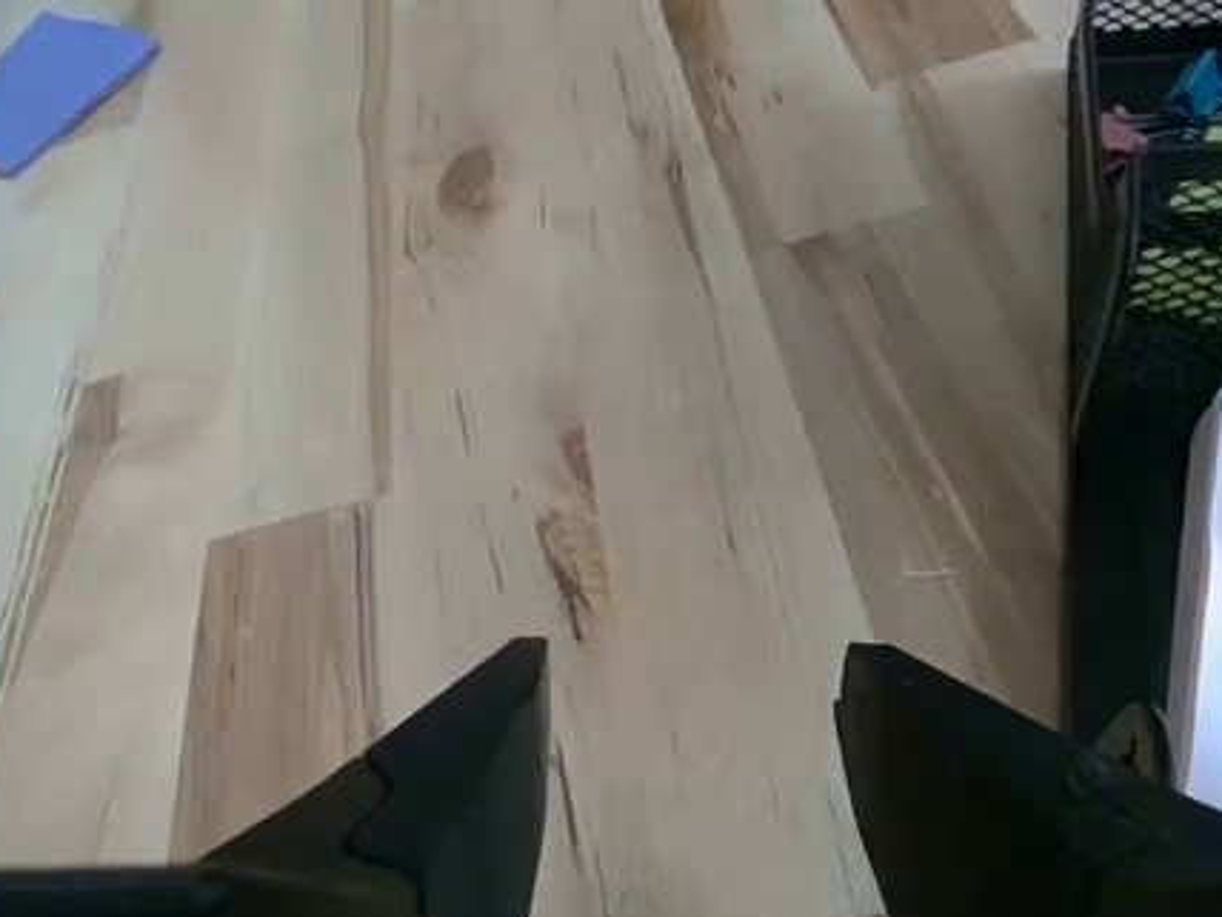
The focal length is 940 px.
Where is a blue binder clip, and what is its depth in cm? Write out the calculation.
Position in the image: (1200, 89)
Endpoints: (1173, 119), (1221, 71)
Apparent size = √((1221 - 1173)² + (119 - 71)²) = 68 px
Physical size ≈ 1.5 cm
Distance = focal length · physical size / apparent size = 940 · 1.5 / 68 = 20.7 cm
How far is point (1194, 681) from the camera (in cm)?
12.3
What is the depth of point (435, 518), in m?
0.196
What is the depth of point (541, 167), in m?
0.255
